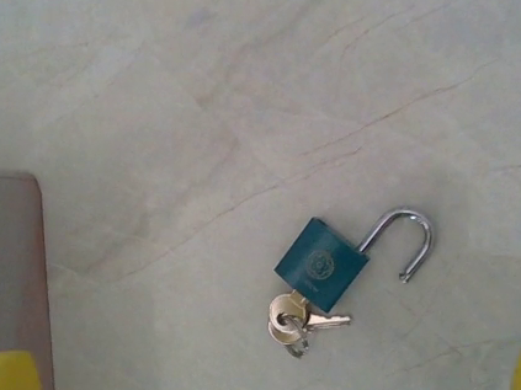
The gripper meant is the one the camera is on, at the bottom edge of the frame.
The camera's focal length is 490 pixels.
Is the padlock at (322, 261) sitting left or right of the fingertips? Easy: right.
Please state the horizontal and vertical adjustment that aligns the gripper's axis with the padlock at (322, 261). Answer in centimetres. Move 1.8 centimetres right and 2.4 centimetres down.
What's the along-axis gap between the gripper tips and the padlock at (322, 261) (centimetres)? 7.4 centimetres ahead.
